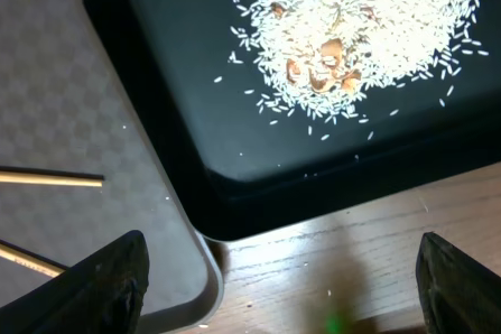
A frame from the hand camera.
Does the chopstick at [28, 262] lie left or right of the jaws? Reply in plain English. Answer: To reach the chopstick at [28, 262], the hand has to go left.
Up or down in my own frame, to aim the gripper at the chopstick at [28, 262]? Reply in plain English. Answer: In gripper coordinates, the vertical direction toward the chopstick at [28, 262] is down.
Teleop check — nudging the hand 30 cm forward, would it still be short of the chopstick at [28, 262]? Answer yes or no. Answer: no
